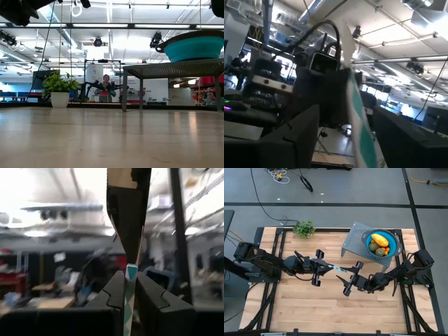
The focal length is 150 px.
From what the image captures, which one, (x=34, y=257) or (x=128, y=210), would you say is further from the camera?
(x=34, y=257)

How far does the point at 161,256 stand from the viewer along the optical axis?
13.571 feet

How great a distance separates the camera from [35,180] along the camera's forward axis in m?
3.252

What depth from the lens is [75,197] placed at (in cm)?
368.3

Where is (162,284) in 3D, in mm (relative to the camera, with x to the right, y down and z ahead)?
(79, 50, 231)

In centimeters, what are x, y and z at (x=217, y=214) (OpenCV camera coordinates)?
(268.1, -94.5, 374.5)

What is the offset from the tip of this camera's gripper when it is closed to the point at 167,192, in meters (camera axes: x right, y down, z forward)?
(1.172, -1.305, 3.089)

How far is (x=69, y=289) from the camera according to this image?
343.4cm

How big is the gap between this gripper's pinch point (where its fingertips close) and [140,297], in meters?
0.028

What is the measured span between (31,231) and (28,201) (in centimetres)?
86.9

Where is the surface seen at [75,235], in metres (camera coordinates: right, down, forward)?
(-1.032, -0.459, 4.350)

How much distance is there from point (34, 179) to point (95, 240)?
2.034 metres

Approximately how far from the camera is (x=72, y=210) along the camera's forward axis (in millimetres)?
3972

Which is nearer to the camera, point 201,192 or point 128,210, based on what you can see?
point 128,210

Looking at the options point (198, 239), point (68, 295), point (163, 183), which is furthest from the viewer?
point (198, 239)

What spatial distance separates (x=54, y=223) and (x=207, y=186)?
3.915 meters

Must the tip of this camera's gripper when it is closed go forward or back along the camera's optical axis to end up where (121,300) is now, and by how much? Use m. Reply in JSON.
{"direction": "back", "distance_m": 0.044}

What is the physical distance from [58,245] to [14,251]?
1.151 m

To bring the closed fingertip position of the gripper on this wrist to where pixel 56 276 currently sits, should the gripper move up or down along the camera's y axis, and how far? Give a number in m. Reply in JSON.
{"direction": "down", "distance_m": 0.620}

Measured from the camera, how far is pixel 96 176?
10.514 ft

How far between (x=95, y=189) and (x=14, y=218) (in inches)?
94.68

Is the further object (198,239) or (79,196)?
(198,239)

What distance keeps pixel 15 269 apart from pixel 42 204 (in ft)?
6.000

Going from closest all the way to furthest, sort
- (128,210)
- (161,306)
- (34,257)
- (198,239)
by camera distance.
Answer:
1. (161,306)
2. (128,210)
3. (34,257)
4. (198,239)

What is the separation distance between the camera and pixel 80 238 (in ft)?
14.256

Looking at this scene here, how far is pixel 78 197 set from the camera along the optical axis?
3.709m

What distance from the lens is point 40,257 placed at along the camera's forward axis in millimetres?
4123
